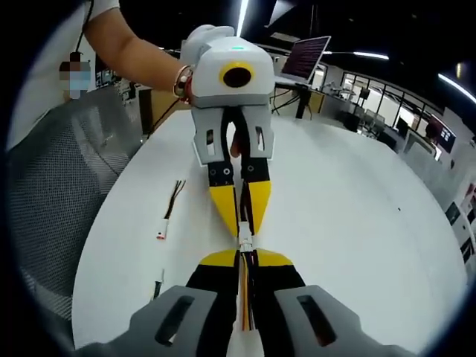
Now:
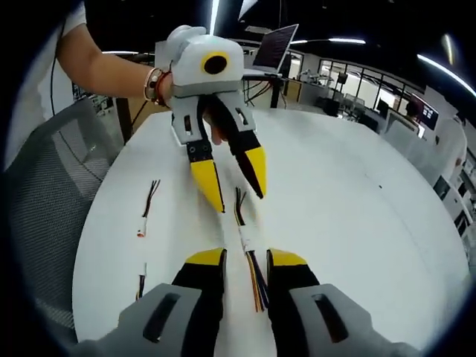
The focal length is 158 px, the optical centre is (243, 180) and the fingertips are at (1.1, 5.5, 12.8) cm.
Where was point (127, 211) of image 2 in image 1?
[146, 210]
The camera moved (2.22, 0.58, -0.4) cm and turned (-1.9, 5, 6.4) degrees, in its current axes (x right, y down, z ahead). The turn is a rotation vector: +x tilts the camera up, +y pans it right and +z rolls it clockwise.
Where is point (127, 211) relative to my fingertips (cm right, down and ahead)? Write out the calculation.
Same point in image 1: (146, 210)
Lens distortion: too large to triangulate
Depth by eye ~ 17.6 cm
Right of the camera ~ -16.4 cm
Down from the camera ~ 4.3 cm
Offset = (right, down, depth) - fingertips = (-16.4, 4.3, 17.6) - (1.1, 5.5, 12.8) = (-17.5, -1.2, 4.8) cm
Between the fingers? no
